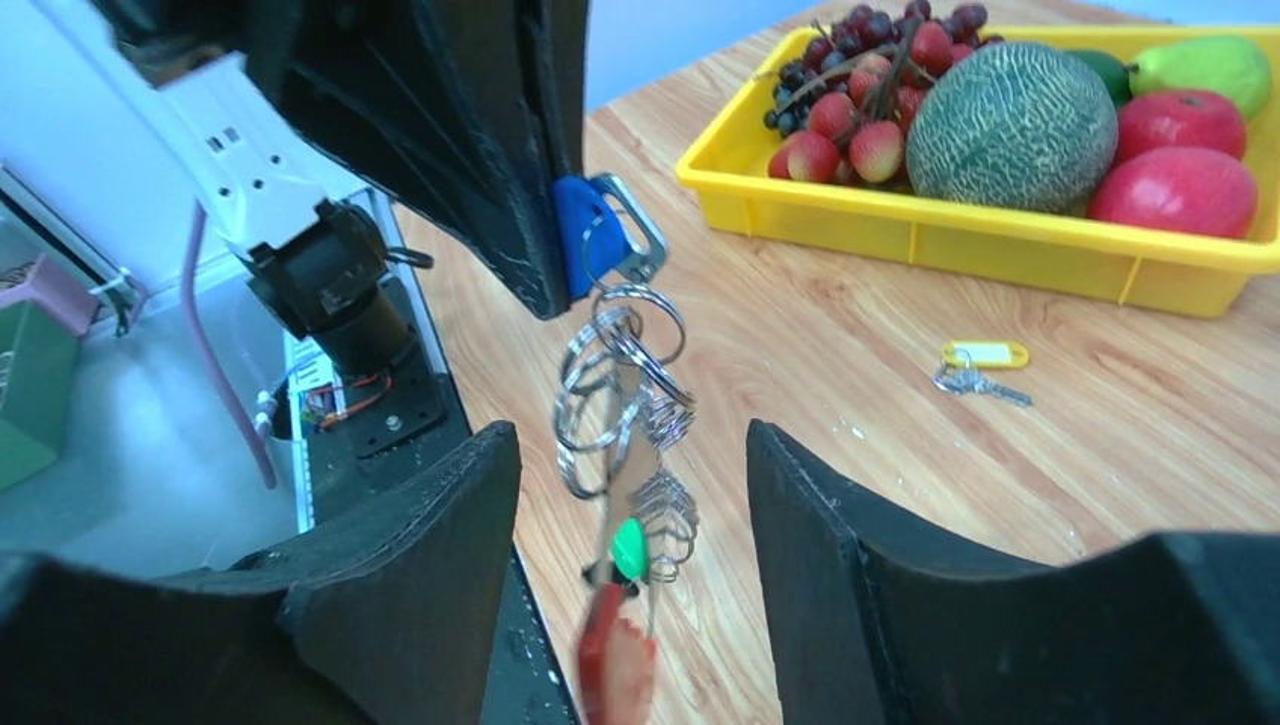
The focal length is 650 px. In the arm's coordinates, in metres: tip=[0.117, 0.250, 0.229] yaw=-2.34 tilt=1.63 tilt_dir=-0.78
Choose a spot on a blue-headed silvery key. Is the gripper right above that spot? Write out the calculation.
Blue-headed silvery key: pixel (586, 227)
Where the gripper would land: (607, 437)
Error right in the picture ≈ 0.004 m
Error up in the picture ≈ 0.028 m
Picture right, in the arm's axes = (cos(yaw), sin(yaw)) = (cos(-2.34), sin(-2.34)) = (-0.696, -0.718)
Picture up, in the arm's axes = (-sin(yaw), cos(yaw)) = (0.718, -0.696)
Move = error right × picture right + error up × picture up = 0.004 × (-0.696, -0.718) + 0.028 × (0.718, -0.696) = (0.017, -0.022) m
Goal = tip + move = (0.117, 0.250) + (0.017, -0.022) = (0.134, 0.228) m
Distance to move = √(0.017² + (-0.022)²) = 0.028 m
Lined up (within 0.02 m)? 0.028 ≥ 0.02, so no
